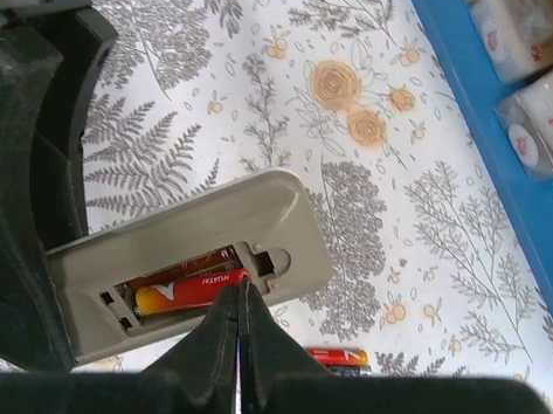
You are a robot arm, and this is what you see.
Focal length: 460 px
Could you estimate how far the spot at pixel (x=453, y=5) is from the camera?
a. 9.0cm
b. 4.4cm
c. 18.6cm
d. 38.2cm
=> d
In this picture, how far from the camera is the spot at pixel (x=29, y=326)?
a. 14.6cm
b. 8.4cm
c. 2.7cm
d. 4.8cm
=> a
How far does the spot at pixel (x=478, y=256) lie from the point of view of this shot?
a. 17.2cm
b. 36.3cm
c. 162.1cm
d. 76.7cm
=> b
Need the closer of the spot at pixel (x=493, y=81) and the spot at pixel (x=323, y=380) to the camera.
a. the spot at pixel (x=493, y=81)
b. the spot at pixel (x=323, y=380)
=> b
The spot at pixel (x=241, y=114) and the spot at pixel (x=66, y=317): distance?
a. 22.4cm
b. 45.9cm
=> a
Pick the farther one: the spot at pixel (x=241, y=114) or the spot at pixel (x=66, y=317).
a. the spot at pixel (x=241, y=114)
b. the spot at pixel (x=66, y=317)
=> a
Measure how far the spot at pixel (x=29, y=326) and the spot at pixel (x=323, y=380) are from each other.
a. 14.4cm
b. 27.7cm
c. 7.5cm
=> a
